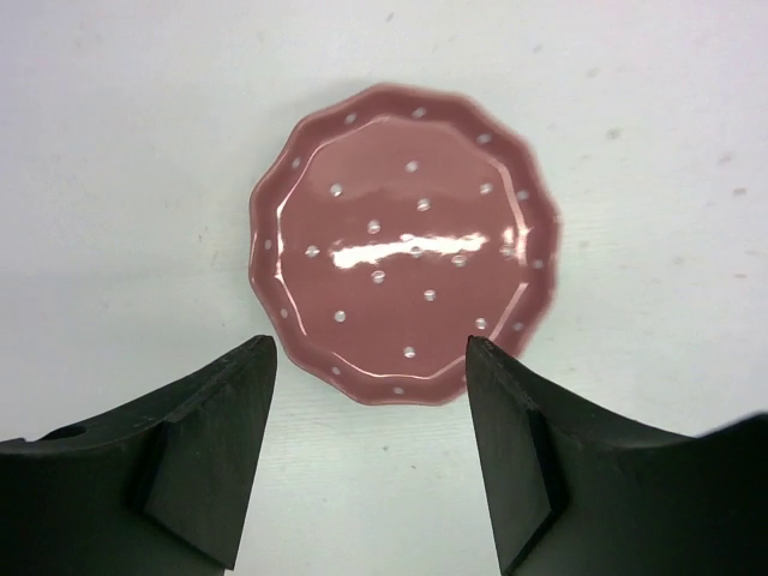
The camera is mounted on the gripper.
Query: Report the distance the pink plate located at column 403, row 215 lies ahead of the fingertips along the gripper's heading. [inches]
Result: 5.6 inches along the approach axis.
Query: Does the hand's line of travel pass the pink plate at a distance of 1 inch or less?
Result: No
